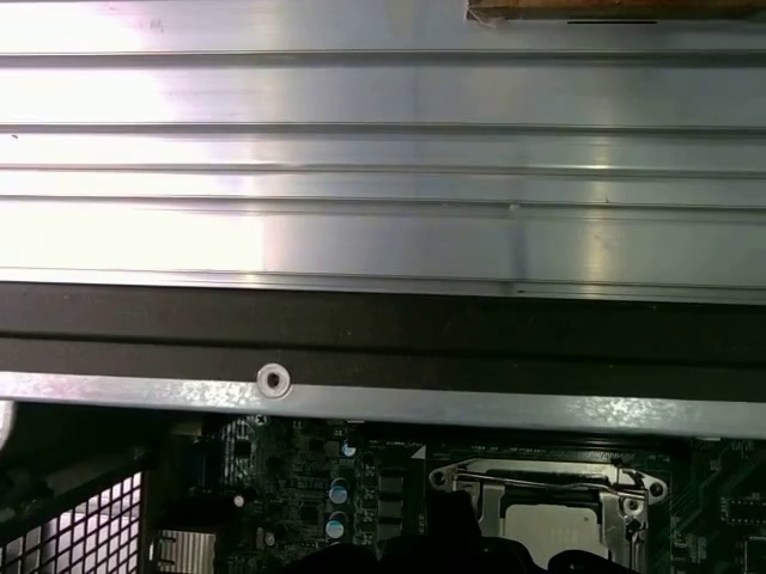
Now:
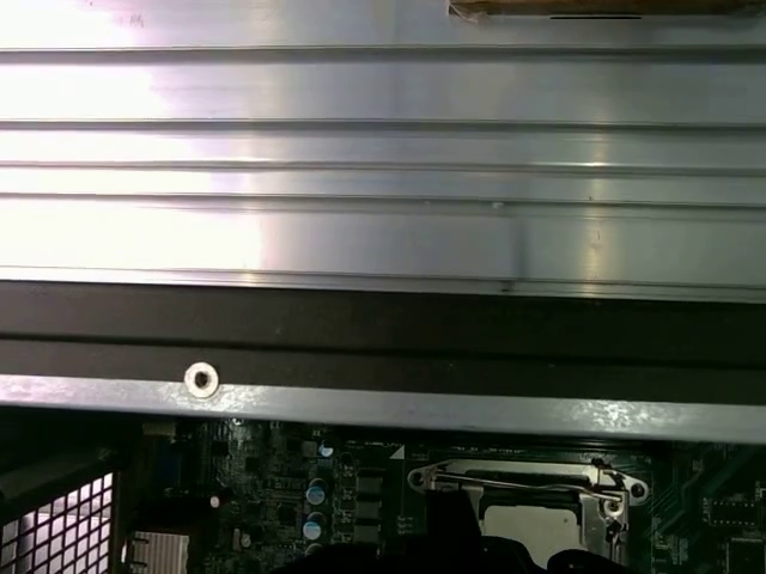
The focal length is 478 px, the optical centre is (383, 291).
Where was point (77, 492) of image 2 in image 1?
[109, 491]
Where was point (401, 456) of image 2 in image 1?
[422, 455]
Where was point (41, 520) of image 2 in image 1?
[77, 518]
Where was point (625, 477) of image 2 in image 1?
[644, 476]
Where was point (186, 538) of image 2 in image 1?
[212, 537]
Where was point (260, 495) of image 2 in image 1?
[282, 495]
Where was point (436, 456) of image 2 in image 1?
[457, 455]
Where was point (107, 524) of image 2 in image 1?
[135, 522]
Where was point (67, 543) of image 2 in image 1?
[100, 541]
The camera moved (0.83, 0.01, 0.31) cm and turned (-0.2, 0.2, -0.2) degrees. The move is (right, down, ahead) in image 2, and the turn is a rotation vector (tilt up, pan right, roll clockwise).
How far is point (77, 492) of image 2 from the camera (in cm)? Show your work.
Same point in image 1: (109, 491)
Lens distortion: small
Without the rotation = (109, 491) rotated by (0.2, -0.2, 0.2) degrees = (106, 488)
Shift in x = 106 − 77 = 29 px
Pixels from centre = 106 − 383 = -277 px
Depth = (focal length × move right − pixels from centre × move ahead) / shift = (478 × 0.83 − (-277) × 0.31) / 29 = (396.74 − (-85.87)) / 29 = 482.61 / 29 = 16.6 cm
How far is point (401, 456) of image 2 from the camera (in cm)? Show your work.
Same point in image 1: (422, 455)
Lens distortion: small
Without the rotation = (422, 455) rotated by (0.2, -0.2, 0.2) degrees = (420, 453)
Shift in x = 420 − 401 = 19 px
Pixels from centre = 420 − 383 = 37 px
Depth = (focal length × move right − pixels from centre × move ahead) / shift = (478 × 0.83 − 37 × 0.31) / 19 = (396.74 − 11.47) / 19 = 385.27 / 19 = 20.3 cm
